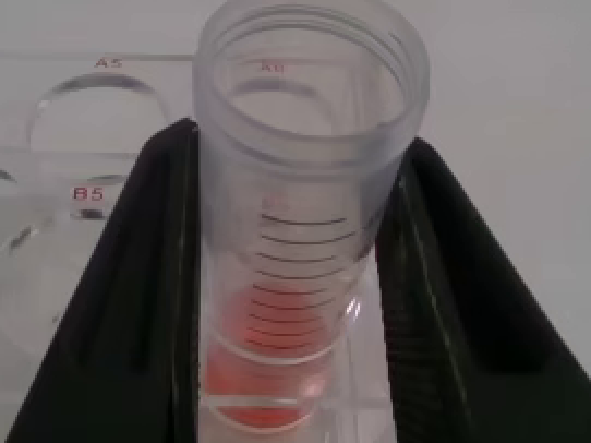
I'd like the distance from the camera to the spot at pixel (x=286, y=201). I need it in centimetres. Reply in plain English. The spot at pixel (x=286, y=201) sits 10.4 cm from the camera.
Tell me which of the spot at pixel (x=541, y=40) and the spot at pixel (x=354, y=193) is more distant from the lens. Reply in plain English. Between the spot at pixel (x=354, y=193) and the spot at pixel (x=541, y=40), the one that lies farther from the camera is the spot at pixel (x=541, y=40).
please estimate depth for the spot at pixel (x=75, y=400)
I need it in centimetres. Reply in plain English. From the lens, the spot at pixel (x=75, y=400) is about 7.3 cm away.
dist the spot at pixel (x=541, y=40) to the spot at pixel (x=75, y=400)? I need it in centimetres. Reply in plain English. The spot at pixel (x=541, y=40) and the spot at pixel (x=75, y=400) sit about 23.9 cm from each other.
